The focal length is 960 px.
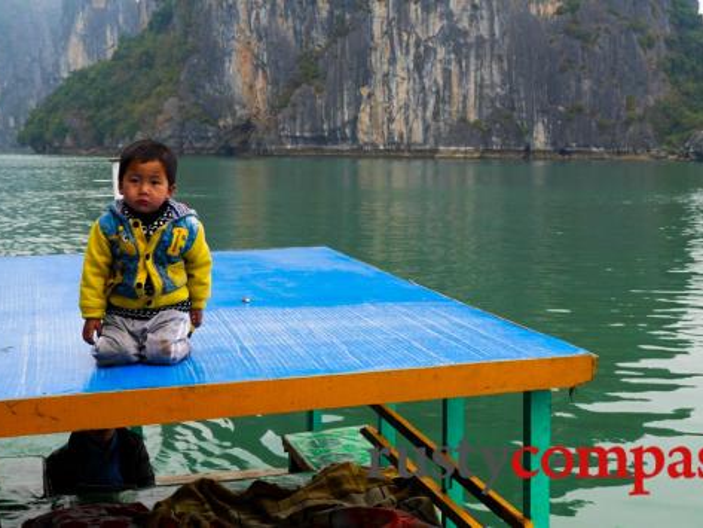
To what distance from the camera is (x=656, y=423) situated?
9.33 metres

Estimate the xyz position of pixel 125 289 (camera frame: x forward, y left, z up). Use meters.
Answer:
(4.16, 0.97, -0.11)

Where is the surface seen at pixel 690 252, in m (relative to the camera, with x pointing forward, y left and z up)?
(24.18, -8.58, 0.30)

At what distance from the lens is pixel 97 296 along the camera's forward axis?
4101mm

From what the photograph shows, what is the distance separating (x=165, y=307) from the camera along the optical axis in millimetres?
4164

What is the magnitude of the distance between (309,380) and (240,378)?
10.2 inches

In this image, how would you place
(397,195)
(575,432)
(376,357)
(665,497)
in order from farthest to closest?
(397,195) > (575,432) > (665,497) > (376,357)

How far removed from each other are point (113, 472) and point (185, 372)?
222 cm

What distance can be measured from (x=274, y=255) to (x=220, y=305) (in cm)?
240

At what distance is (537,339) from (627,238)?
24425 millimetres

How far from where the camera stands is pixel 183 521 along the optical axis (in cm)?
425

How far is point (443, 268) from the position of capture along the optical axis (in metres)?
21.0

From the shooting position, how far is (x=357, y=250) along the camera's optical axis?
80.2ft

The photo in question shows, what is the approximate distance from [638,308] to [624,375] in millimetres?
4973

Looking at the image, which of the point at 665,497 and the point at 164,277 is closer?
the point at 164,277

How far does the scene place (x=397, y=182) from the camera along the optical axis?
2369 inches

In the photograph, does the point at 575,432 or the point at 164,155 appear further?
the point at 575,432

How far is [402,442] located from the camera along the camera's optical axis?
8.65 metres

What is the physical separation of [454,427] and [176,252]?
211 centimetres

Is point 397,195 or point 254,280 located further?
point 397,195

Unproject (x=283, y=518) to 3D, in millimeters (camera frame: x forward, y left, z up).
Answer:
(4495, 318, -1182)

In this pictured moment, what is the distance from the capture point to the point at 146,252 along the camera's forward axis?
414 centimetres

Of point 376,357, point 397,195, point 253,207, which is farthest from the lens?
point 397,195
